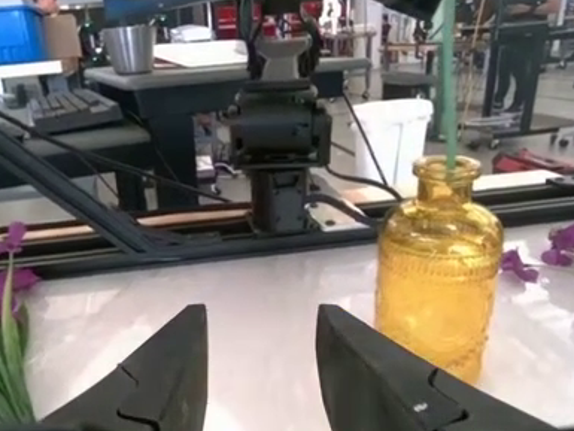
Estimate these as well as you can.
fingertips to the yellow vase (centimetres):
19
